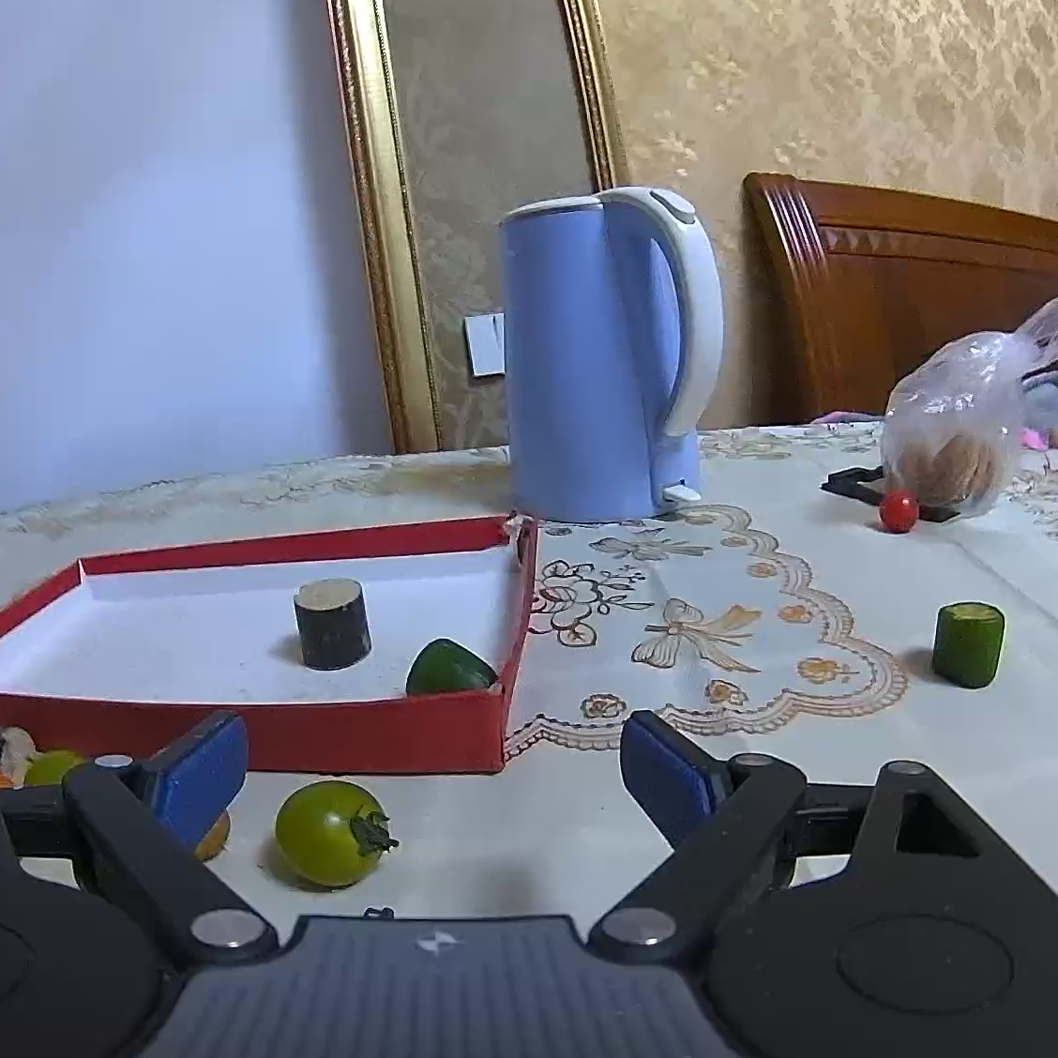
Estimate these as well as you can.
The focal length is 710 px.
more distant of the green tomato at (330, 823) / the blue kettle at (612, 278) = blue kettle
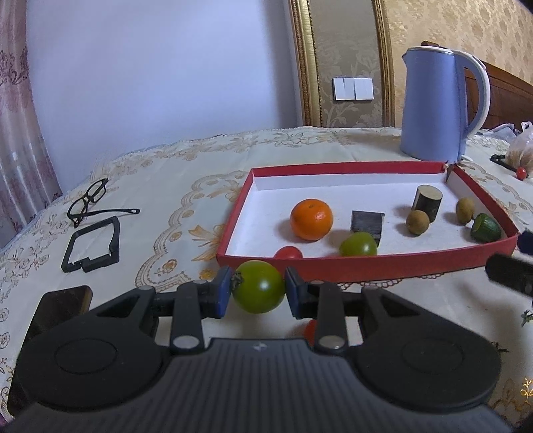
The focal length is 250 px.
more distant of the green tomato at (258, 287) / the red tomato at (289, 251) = red tomato
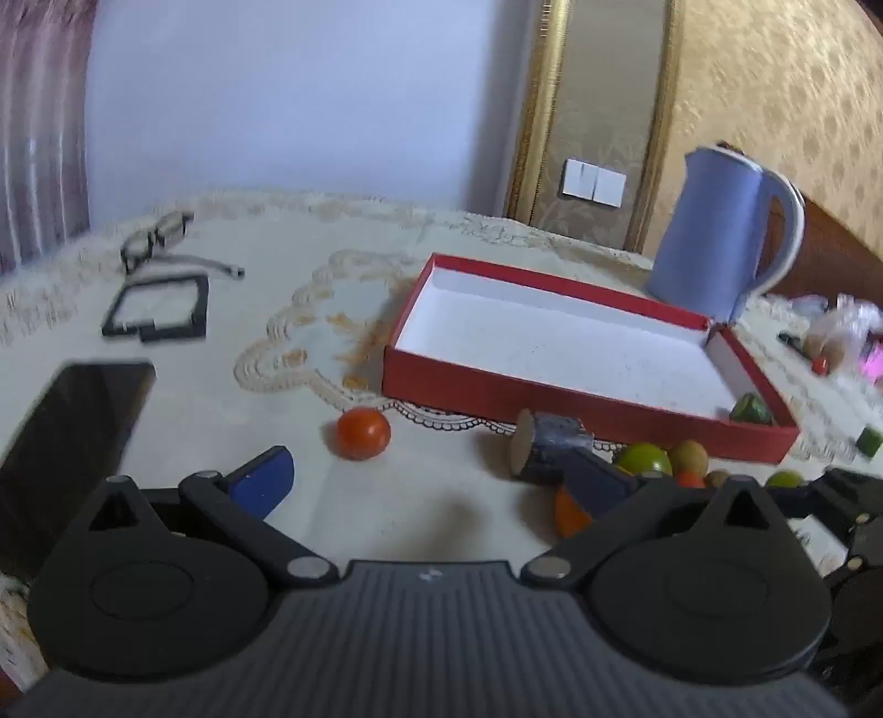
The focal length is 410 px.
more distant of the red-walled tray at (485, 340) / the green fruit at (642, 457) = red-walled tray
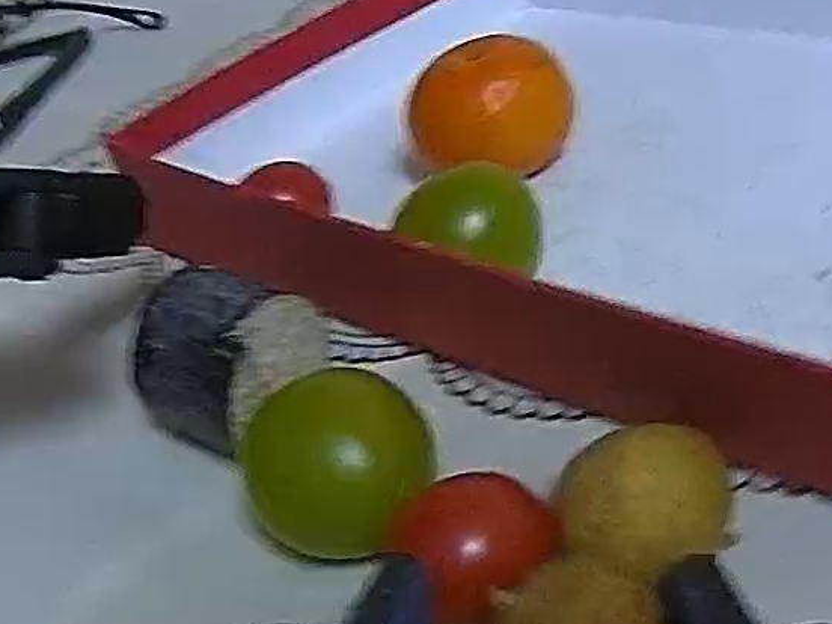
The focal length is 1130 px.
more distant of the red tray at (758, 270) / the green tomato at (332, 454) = red tray
